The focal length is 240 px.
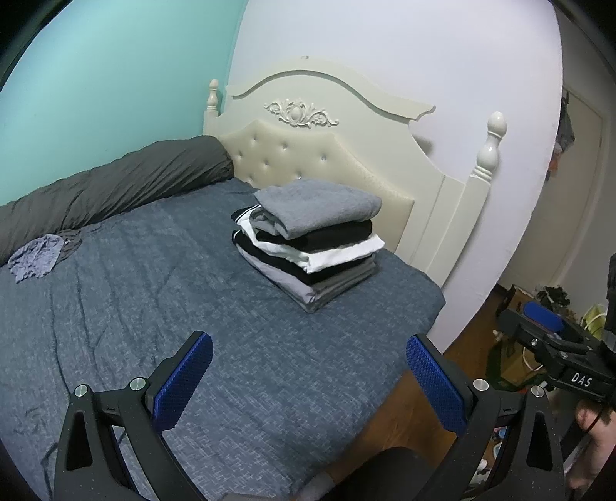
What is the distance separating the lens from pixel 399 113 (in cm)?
56.8

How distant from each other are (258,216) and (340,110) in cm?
47.9

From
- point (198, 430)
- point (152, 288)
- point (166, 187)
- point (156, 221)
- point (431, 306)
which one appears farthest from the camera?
point (166, 187)

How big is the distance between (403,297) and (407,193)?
1.060 feet

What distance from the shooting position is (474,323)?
1303 millimetres

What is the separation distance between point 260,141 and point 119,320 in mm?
899

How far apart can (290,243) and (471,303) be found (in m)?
0.71

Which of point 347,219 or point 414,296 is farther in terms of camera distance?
point 414,296

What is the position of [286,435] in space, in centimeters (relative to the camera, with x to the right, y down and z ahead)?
(-3.7, 28.4, 30.8)

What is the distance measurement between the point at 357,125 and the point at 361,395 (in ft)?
2.51

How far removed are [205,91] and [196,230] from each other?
976 mm

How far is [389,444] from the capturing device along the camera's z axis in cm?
68.5

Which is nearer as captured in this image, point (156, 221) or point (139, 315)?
point (139, 315)

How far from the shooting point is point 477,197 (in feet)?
1.71

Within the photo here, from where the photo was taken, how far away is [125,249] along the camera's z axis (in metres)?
0.61

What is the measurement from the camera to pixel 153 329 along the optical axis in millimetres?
431

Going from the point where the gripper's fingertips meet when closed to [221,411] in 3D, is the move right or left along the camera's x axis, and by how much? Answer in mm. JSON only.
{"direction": "left", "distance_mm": 149}

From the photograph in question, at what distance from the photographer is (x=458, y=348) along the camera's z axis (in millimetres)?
1125

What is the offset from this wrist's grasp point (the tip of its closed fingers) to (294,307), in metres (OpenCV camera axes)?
(-0.036, 0.077, 0.428)

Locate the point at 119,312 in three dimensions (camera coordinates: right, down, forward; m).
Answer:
(-0.463, 0.124, 0.427)

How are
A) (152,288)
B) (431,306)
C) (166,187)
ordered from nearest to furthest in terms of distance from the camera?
(152,288) → (431,306) → (166,187)

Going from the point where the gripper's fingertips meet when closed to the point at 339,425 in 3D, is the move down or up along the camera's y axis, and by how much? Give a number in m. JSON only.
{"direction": "down", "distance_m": 0.247}

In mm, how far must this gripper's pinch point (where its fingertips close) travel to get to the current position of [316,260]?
337

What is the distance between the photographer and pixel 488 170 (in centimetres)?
47.6

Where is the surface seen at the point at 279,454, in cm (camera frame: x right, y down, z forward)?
(-4.6, 30.2, 27.5)

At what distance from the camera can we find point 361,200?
0.50 meters

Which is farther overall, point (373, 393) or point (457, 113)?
point (457, 113)
